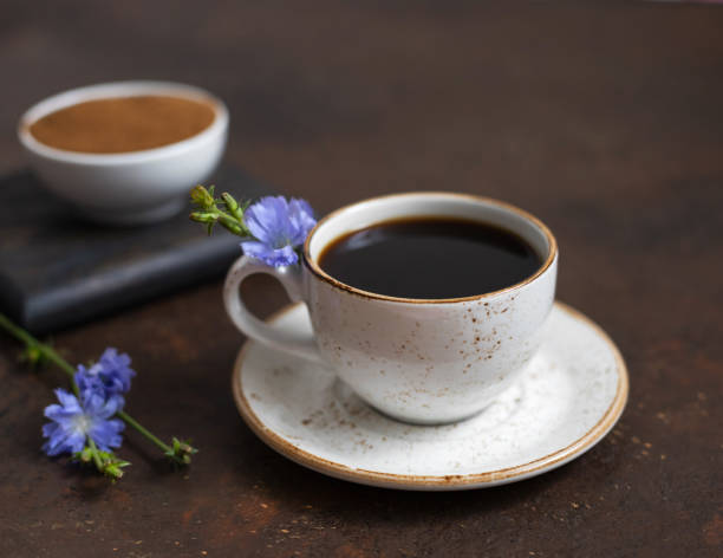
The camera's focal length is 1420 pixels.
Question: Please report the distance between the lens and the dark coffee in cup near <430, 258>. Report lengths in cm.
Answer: about 55.7 centimeters

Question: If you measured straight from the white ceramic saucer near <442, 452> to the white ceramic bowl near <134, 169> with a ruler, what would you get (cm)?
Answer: about 23.0 centimeters

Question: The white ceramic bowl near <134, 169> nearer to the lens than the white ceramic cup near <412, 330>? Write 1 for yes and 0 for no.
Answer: 0

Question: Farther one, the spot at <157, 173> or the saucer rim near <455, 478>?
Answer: the spot at <157, 173>

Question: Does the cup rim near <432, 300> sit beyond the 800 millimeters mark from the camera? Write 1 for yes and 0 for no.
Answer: 0

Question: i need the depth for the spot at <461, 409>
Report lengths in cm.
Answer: about 53.6 centimeters

